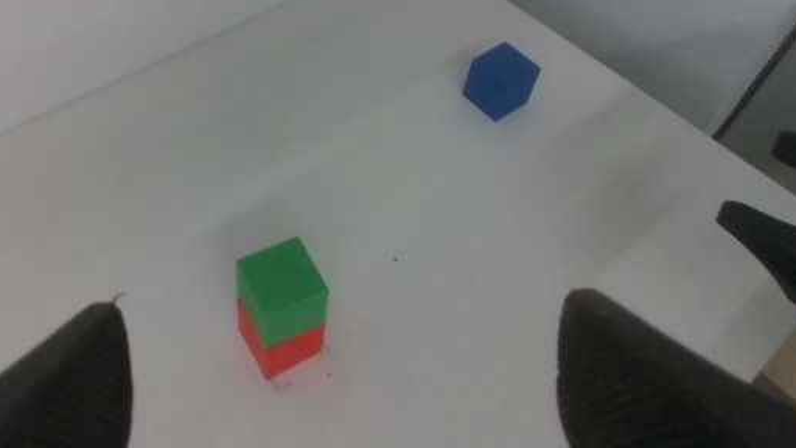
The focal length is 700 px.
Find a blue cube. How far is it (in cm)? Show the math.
Pixel: (501, 77)
Edge pixels: (474, 59), (526, 102)
Span in the image = √((526 - 474)² + (102 - 59)²) = 67 px
True span ≈ 7.0 cm
Depth = focal length · true span / span in the image = 700 · 7.0 / 67 = 73.1 cm
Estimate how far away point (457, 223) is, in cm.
64.7
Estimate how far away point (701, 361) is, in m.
0.091
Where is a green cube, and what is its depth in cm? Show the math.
Pixel: (280, 282)
Edge pixels: (263, 250), (302, 333)
Span in the image = √((302 - 263)² + (333 - 250)²) = 92 px
True span ≈ 6.8 cm
Depth = focal length · true span / span in the image = 700 · 6.8 / 92 = 51.7 cm
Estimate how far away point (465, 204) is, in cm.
66.0
